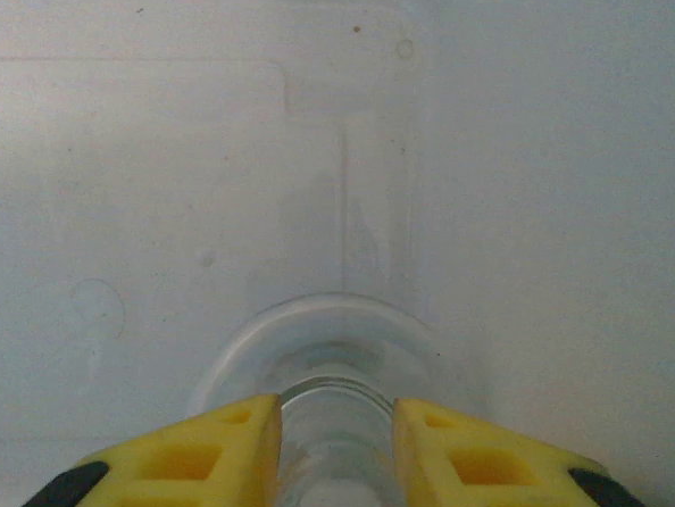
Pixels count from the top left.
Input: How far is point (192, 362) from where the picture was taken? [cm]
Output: Approx. 16.3 cm.
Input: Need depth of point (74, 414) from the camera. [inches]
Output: Approx. 6.4 in.
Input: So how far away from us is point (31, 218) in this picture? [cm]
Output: Approx. 15.5 cm.
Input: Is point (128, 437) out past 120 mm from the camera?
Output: Yes.
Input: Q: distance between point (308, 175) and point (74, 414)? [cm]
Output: Approx. 12.5 cm.
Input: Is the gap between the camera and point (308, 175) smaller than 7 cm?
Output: No.
